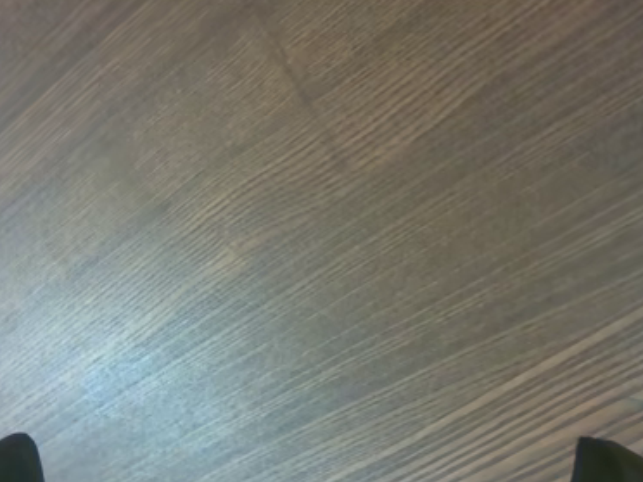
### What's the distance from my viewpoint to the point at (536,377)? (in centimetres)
About 26.1 cm.

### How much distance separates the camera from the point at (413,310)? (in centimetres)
About 27.4 cm.

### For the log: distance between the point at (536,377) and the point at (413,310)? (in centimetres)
About 6.5 cm.

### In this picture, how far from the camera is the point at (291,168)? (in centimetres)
About 28.8 cm.

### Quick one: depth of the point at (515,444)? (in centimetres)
About 26.5 cm.

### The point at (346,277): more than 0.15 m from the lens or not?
Yes.

